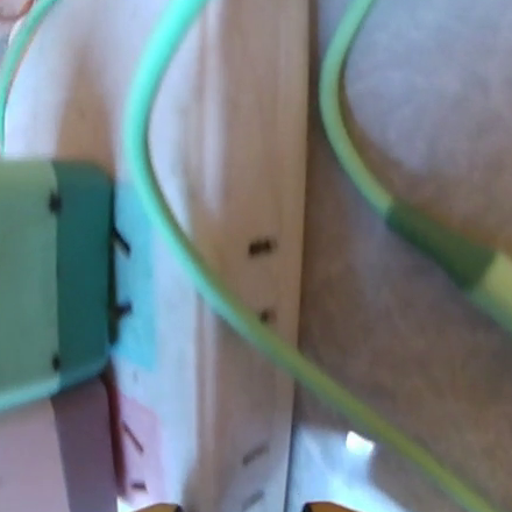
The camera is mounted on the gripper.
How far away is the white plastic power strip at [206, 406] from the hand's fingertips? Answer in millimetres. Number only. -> 26
